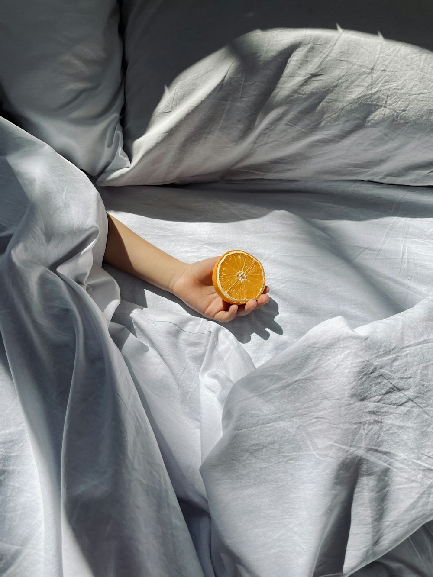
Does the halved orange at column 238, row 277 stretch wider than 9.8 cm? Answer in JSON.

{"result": false}

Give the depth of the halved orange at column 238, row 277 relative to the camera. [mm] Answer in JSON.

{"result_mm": 839}

